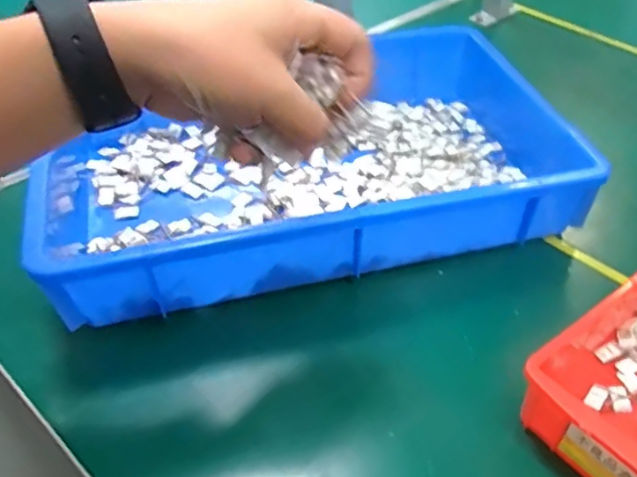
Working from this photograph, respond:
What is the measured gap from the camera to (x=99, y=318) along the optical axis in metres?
0.448

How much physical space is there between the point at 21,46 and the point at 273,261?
209mm

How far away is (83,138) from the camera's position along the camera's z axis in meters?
0.601

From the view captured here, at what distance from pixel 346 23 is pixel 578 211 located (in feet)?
0.927

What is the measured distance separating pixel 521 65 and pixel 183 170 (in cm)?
53.9

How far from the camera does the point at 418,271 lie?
0.487 metres

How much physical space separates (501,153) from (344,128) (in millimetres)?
297

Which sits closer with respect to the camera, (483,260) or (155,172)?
(483,260)

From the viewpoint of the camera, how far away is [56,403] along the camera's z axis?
0.417 metres

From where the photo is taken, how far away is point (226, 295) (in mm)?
467

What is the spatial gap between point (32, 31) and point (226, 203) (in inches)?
10.73

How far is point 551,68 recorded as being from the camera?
84.7 cm

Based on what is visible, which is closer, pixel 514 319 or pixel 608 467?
pixel 608 467

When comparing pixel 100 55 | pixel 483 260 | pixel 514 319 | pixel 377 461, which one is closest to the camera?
pixel 100 55

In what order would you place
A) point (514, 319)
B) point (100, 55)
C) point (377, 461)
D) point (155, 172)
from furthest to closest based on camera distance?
point (155, 172), point (514, 319), point (377, 461), point (100, 55)

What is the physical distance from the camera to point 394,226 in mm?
448

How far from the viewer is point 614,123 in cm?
81.0

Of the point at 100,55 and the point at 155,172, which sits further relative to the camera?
the point at 155,172

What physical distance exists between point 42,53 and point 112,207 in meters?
0.266

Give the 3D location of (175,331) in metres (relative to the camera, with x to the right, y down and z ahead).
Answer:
(-0.104, 0.071, 0.457)

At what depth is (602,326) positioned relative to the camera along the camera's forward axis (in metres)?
0.403

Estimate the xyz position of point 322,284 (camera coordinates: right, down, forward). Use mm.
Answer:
(5, 38, 478)

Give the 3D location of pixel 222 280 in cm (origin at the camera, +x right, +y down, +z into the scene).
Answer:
(-6.9, 3.3, 45.4)
